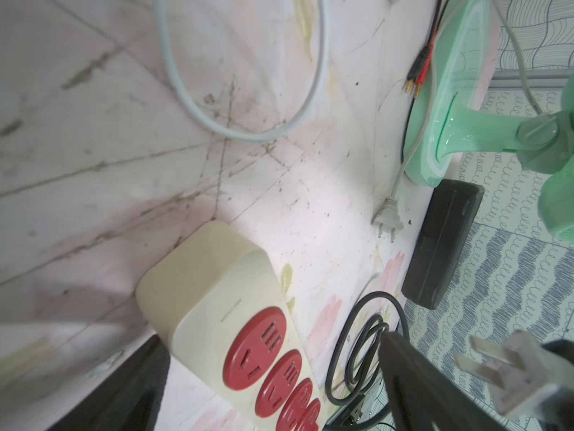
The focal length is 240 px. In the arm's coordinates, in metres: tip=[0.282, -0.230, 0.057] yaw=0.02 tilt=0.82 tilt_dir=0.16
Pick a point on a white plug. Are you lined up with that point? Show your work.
White plug: pixel (531, 378)
Going straight down, the gripper lands at: (257, 331)
Error right in the image: about 0.049 m
Error up in the image: about 0.002 m
Image right, in the arm's axes = (cos(yaw), sin(yaw)) = (cos(0.02), sin(0.02)) = (1.000, 0.020)
Image up, in the arm's axes = (-sin(yaw), cos(yaw)) = (-0.020, 1.000)
Move = error right * image right + error up * image up = 0.049 * (1.000, 0.020) + 0.002 * (-0.020, 1.000) = (0.049, 0.003) m
New position = tip + move = (0.282, -0.230) + (0.049, 0.003) = (0.331, -0.227) m
Length of the move = sqrt(0.049^2 + 0.003^2) = 0.049 m
Lined up (within 0.02 m)? 0.049 >= 0.02, so no
